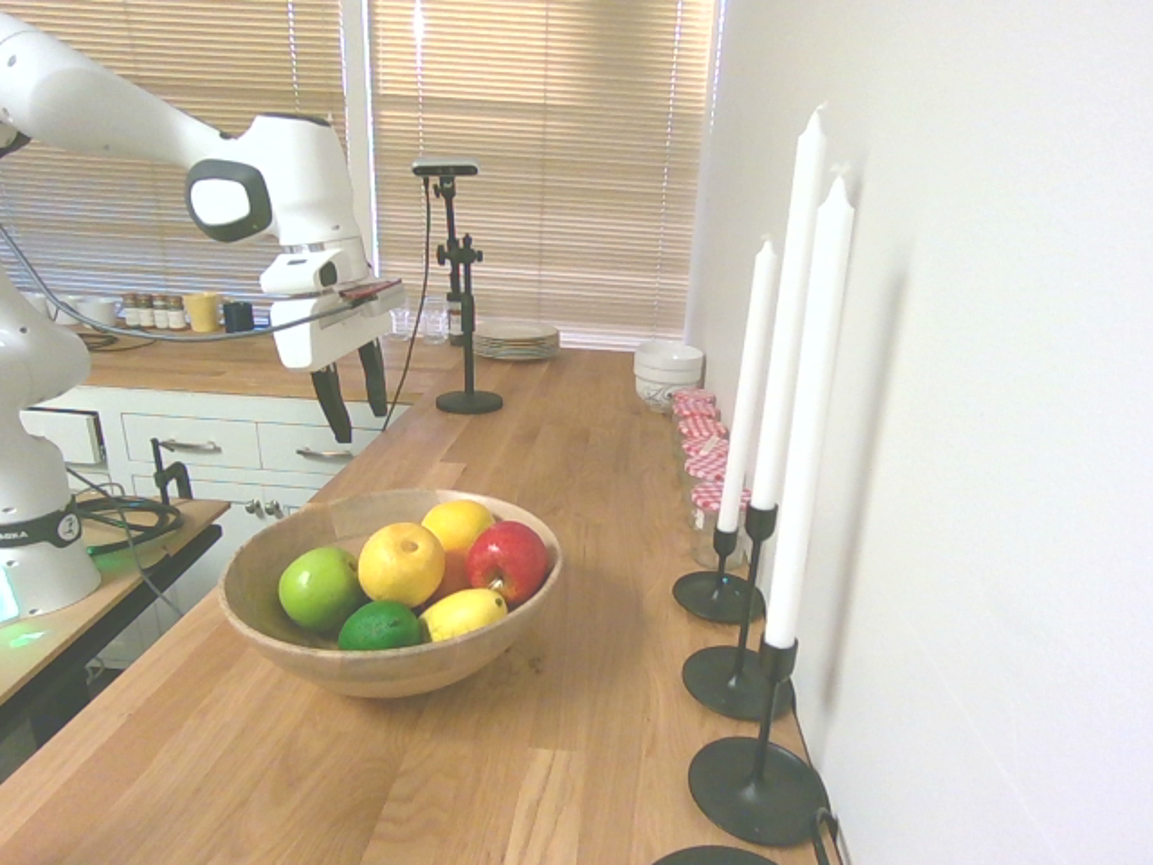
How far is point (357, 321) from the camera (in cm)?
81.3
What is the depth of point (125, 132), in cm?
80.0
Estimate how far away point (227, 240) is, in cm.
76.0
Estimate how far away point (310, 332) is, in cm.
71.6
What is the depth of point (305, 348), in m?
0.717
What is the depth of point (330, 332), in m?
0.758
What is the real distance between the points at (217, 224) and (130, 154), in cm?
20.3
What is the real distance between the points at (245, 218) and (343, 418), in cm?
22.9
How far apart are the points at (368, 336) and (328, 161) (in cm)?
19.8
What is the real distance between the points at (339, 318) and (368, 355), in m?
0.091
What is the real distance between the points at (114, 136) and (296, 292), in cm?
31.6
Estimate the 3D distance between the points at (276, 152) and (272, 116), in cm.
3.4
